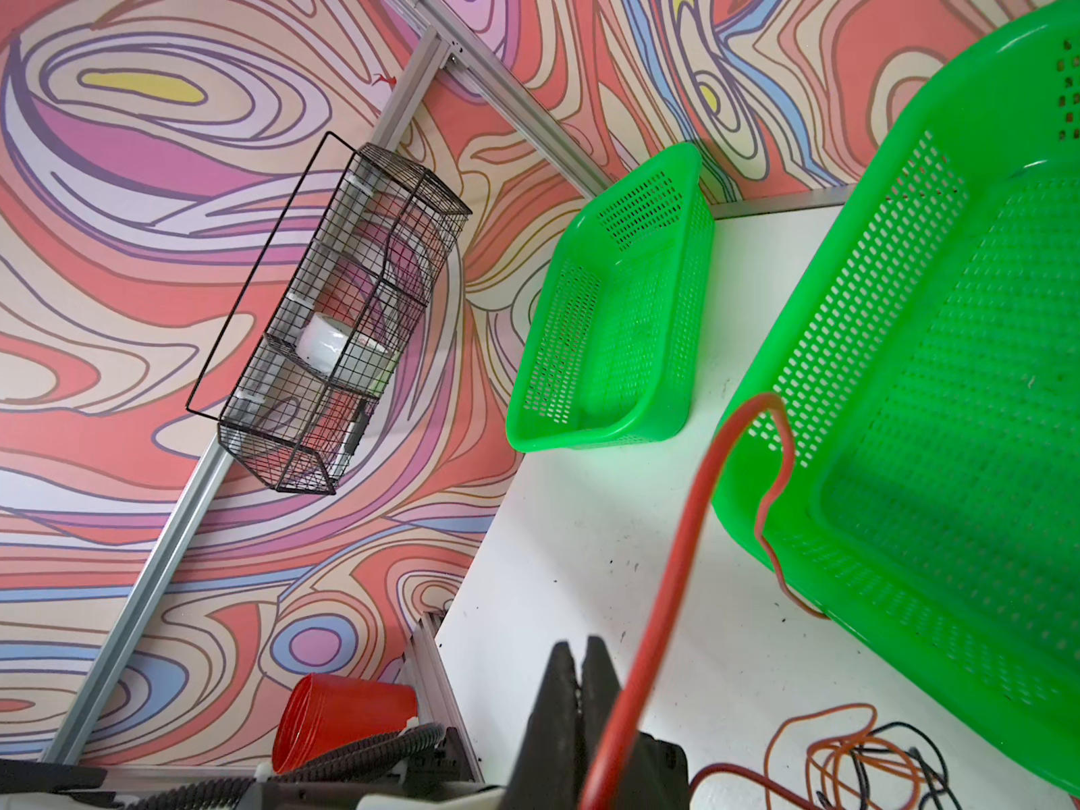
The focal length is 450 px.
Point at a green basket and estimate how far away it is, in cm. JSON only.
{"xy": [1000, 358], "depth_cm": 31.5}
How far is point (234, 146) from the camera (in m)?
0.528
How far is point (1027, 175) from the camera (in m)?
0.346
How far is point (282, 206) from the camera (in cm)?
56.4
